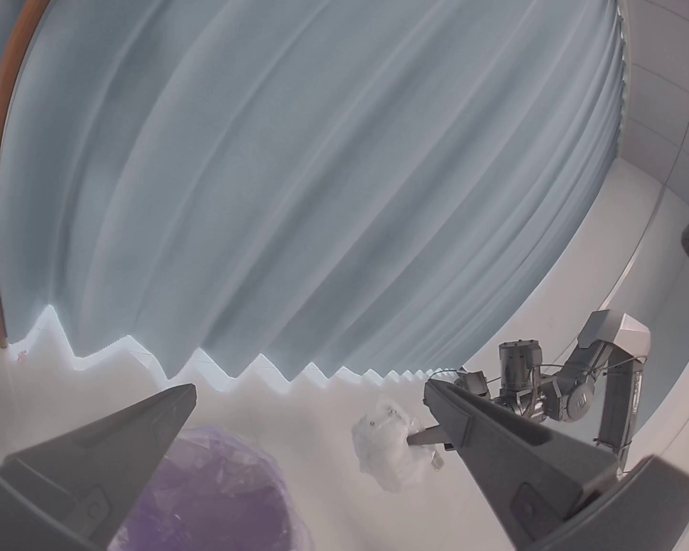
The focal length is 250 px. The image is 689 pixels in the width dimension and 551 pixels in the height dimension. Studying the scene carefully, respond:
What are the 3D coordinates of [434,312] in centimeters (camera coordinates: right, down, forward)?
(37.4, 15.4, 100.9)

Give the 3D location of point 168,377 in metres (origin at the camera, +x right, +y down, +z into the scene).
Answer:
(-0.380, 0.235, 0.438)

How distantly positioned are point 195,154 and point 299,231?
0.237m

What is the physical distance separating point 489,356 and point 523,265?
1.103 metres

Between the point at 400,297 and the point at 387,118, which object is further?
the point at 400,297

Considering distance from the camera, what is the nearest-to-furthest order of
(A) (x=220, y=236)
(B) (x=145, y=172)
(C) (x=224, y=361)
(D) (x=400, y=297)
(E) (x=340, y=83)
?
1. (B) (x=145, y=172)
2. (E) (x=340, y=83)
3. (A) (x=220, y=236)
4. (C) (x=224, y=361)
5. (D) (x=400, y=297)

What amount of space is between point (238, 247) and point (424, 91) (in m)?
0.436

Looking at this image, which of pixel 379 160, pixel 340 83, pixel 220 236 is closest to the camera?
pixel 340 83

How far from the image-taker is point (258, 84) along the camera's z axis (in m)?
0.291

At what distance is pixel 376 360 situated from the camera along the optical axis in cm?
104.1

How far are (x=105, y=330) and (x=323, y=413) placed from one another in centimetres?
67.7

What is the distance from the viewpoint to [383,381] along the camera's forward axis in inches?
46.72

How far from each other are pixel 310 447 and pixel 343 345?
0.342 meters

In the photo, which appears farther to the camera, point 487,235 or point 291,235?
point 487,235

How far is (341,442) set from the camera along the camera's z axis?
70.4 cm

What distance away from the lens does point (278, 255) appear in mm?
485

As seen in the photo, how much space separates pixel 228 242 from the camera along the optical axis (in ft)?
1.156

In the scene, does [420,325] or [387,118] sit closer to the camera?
[387,118]

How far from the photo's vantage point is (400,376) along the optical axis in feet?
4.449

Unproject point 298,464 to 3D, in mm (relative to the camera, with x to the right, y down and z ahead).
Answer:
(-104, 496, 545)

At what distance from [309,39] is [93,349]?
2.285 feet

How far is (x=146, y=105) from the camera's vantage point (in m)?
0.176

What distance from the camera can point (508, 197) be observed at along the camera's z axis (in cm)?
73.4
